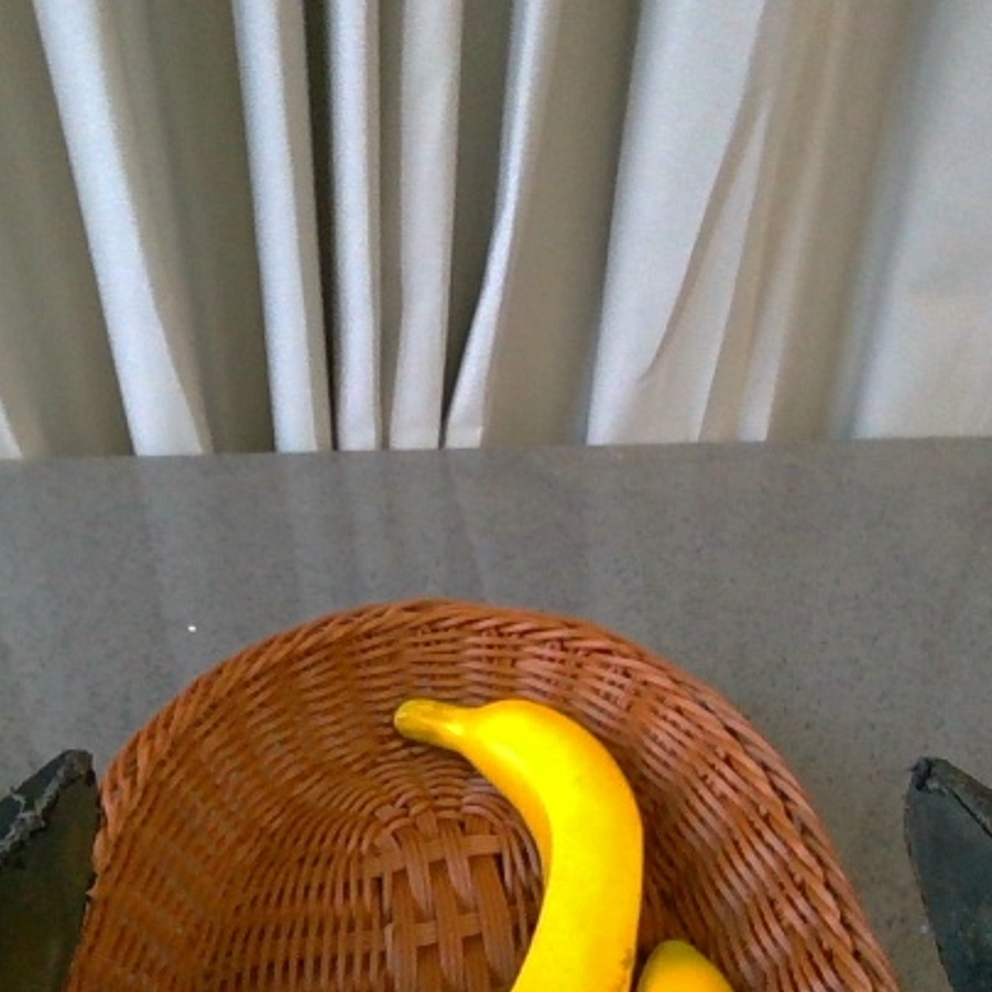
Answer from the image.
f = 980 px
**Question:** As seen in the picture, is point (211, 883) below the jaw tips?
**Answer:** Yes.

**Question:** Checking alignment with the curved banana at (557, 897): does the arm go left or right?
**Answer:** Right.

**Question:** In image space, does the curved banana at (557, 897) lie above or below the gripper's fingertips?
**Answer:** Below.

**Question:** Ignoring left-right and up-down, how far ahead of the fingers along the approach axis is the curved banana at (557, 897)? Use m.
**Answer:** 0.133 meters.

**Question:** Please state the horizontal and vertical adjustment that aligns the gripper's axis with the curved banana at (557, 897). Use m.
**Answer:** Right 0.033 meters, down 0.169 meters.

